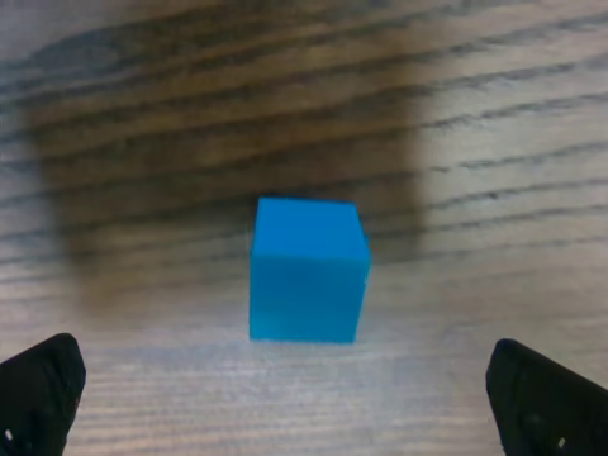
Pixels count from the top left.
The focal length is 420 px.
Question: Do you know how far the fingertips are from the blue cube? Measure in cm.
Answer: 2.1 cm.

